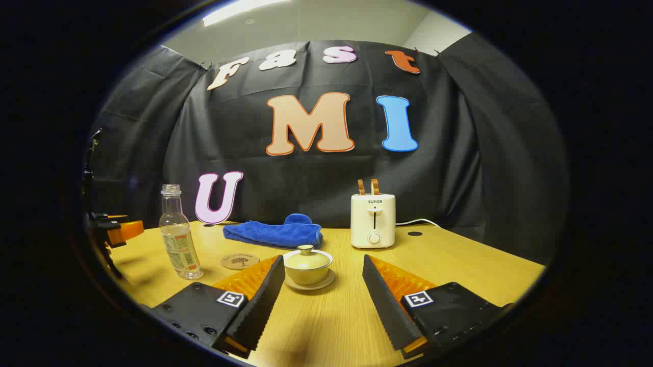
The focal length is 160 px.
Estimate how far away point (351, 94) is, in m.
0.622
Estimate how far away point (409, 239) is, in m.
0.482
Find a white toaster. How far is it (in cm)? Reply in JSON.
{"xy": [373, 219], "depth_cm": 42.2}
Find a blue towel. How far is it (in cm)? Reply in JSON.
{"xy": [275, 233], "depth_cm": 50.1}
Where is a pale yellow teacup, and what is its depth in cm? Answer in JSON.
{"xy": [308, 267], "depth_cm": 22.2}
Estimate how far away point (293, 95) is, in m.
0.625
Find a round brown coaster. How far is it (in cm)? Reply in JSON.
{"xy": [240, 261], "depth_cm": 31.0}
